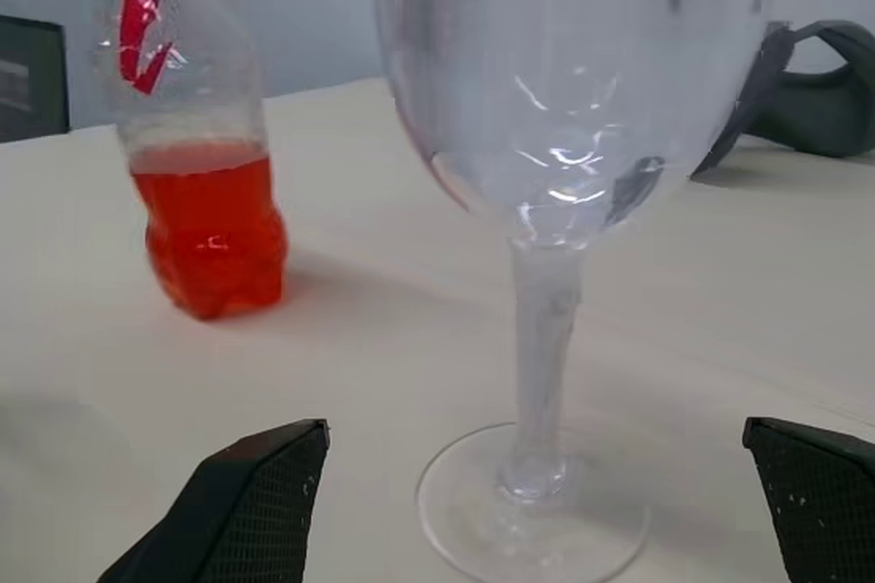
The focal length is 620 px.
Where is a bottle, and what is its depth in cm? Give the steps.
Position in the image: (176, 59)
Endpoints: (128, 165), (265, 140)
Apparent span = sqrt((265 - 128)^2 + (165 - 140)^2) = 139 px
Real span ≈ 5.8 cm
Distance = focal length * real span / apparent span = 620 * 5.8 / 139 = 25.9 cm
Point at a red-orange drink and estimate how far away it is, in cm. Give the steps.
Position in the image: (215, 233)
Endpoints: (147, 241), (278, 211)
Apparent span = sqrt((278 - 147)^2 + (241 - 211)^2) = 134 px
Real span ≈ 6.0 cm
Distance = focal length * real span / apparent span = 620 * 6.0 / 134 = 27.8 cm
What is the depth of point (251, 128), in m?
0.273
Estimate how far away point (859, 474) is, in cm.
7.3
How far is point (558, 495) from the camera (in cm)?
19.9
